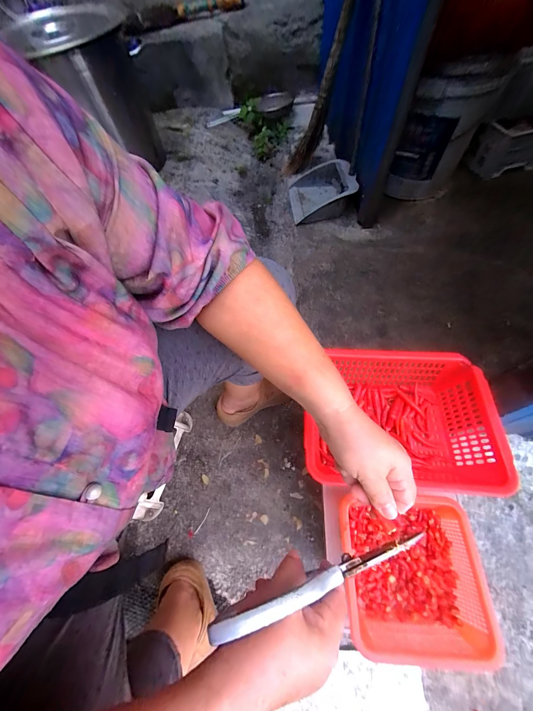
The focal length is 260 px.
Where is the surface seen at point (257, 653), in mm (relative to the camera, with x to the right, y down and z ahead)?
(-6, 198, 176)

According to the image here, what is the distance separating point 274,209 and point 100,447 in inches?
48.82

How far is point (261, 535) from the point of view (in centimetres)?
60.2

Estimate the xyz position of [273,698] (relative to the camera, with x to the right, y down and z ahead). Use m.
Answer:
(0.004, 0.216, 0.167)

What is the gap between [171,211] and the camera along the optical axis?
20.7 centimetres

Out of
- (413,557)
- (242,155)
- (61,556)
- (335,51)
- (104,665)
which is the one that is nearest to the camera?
(61,556)

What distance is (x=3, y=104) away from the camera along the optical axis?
0.412ft

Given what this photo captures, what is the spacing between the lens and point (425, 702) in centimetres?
48.5

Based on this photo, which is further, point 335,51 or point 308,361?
point 335,51

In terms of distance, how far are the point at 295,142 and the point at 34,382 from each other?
5.452 ft

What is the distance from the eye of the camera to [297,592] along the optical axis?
196 mm

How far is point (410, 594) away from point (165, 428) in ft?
1.366

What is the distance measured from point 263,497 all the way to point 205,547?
166mm

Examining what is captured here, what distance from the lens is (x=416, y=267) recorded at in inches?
37.33

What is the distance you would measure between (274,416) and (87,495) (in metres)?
0.562

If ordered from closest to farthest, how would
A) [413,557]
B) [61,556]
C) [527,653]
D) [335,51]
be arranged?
[61,556], [413,557], [527,653], [335,51]

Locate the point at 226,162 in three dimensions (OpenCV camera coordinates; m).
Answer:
(-0.201, -0.966, 1.320)

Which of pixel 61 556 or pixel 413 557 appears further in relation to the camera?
pixel 413 557

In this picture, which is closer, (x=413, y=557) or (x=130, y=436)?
(x=130, y=436)

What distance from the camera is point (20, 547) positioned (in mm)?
157

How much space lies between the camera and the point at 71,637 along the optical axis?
253mm

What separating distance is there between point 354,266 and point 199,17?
155.6 centimetres

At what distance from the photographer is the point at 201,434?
28.08 inches
